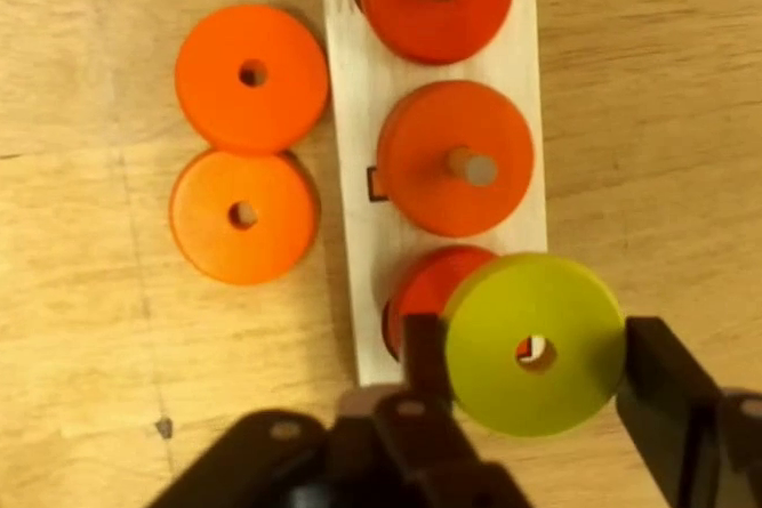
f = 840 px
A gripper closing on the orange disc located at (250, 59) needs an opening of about 3.6cm.
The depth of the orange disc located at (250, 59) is 20.4cm.
